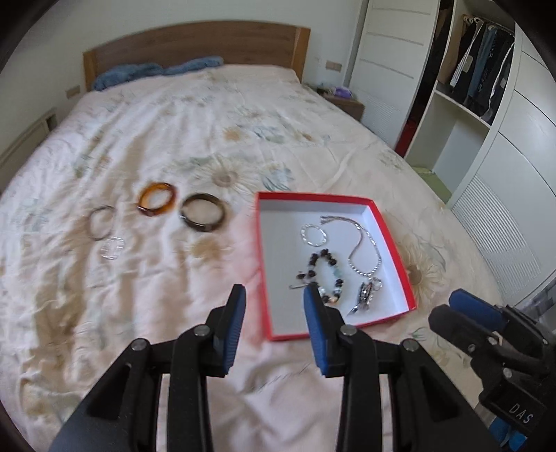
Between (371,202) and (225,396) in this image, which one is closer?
(225,396)

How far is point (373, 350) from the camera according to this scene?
0.06 m

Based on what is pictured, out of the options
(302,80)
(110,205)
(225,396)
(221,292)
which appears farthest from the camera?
(302,80)

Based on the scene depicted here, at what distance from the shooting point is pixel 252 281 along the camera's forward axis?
26.6cm

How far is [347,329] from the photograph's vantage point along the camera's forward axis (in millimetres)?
76

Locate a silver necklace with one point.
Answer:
(365,257)

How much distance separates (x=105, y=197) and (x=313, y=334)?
417mm

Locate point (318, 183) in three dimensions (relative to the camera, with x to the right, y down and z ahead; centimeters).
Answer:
(8.4, -9.8, 39.9)

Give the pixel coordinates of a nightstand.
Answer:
(344, 103)

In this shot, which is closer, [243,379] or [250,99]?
[243,379]

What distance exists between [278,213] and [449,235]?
15.03 inches

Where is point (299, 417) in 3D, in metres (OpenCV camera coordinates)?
(0.025, 0.188, 0.159)

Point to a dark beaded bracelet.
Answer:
(321, 269)

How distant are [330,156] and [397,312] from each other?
0.37m

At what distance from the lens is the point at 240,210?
0.34m

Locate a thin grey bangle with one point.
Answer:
(101, 222)

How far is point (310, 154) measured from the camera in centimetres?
46.8

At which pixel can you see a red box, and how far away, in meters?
(387, 233), 0.309 meters

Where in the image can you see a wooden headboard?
(195, 42)

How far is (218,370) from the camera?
0.06m

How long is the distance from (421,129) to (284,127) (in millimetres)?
1245

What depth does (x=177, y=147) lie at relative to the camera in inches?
17.60

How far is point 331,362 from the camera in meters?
0.06
